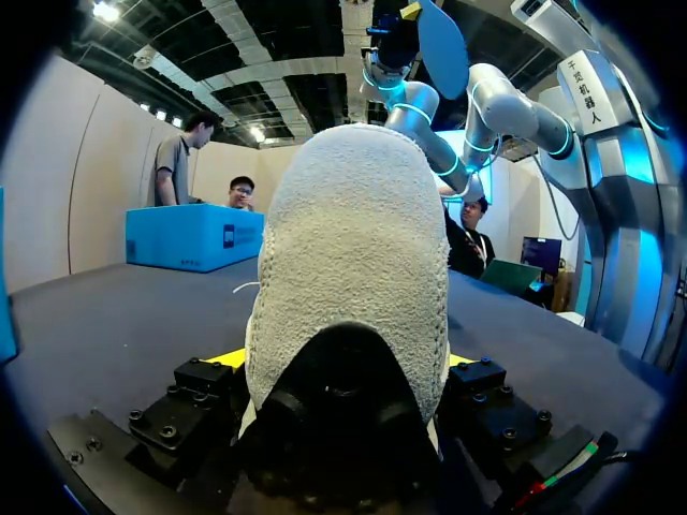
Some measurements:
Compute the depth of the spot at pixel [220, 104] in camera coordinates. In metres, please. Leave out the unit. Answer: 3.587
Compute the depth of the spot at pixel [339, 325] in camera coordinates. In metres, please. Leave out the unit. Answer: 0.051
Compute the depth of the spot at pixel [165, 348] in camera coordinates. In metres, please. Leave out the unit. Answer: 0.134
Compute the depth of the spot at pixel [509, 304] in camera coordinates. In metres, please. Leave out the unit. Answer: 0.315
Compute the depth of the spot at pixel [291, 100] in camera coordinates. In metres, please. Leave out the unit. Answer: 3.978
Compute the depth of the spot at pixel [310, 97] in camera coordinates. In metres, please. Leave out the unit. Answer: 3.953
